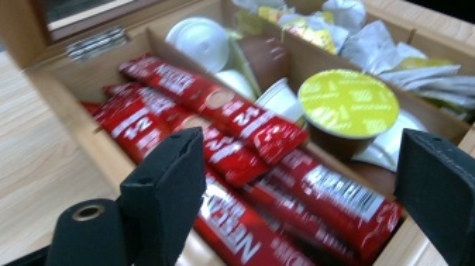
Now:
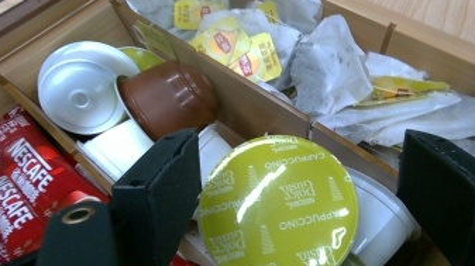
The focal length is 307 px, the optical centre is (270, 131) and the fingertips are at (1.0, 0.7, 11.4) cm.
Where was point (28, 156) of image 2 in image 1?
[172, 72]
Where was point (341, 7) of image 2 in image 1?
[380, 17]
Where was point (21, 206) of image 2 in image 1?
[166, 99]
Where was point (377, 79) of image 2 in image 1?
[403, 58]
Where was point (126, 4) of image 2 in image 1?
[230, 1]
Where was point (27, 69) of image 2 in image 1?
[164, 28]
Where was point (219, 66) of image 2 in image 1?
[299, 38]
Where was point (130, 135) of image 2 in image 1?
[234, 77]
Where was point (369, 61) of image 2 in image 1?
[399, 48]
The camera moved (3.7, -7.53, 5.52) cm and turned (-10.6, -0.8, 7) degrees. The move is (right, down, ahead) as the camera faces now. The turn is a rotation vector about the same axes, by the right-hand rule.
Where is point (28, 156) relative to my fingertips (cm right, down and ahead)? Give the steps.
In image 1: (172, 72)
Lens distortion: small
With the camera's turn undone = (172, 72) rotated by (10.6, 0.8, -7) degrees = (162, 24)
Shift in x = 162 - 28 = 134 px
Pixels from centre = 162 - 270 = -108 px
Depth = (focal length · move right - pixels from centre · move ahead) / shift = (307 · 3.7 - (-108) · 5.52) / 134 = (1135.9 - (-596.16)) / 134 = 1732.06 / 134 = 12.9 cm
Right of the camera ≈ -10.3 cm
Down from the camera ≈ 1.1 cm
From the fingertips = (right, down, depth) - fingertips = (-10.3, 1.1, 12.9) - (1.0, 0.7, 11.4) = (-11.3, 0.4, 1.5) cm
Between the fingers? no
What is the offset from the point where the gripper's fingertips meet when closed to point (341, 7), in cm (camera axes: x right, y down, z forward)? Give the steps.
In image 1: (380, 17)
Lens distortion: small
With the camera's turn undone = (380, 17) rotated by (10.6, 0.8, -7) degrees = (376, -69)
Shift in y = -69 - 7 = -76 px
Pixels from centre = -69 - 131 = -200 px
Depth = (focal length · move down - pixels from centre · move ahead) / shift = (307 · (-7.53) - (-200) · 5.52) / (-76) = (-2311.71 - (-1104)) / (-76) = -1207.71 / (-76) = 15.9 cm
Right of the camera = (x - centre x) · depth / focal length = (341 - 270) · 15.9 / 307 = 3.7 cm
Down from the camera = (y - centre y) · depth / focal length = (7 - 131) · 15.9 / 307 = -6.4 cm
From the fingertips = (right, down, depth) - fingertips = (3.7, -6.4, 15.9) - (1.0, 0.7, 11.4) = (2.7, -7.1, 4.5) cm
Between the fingers? no
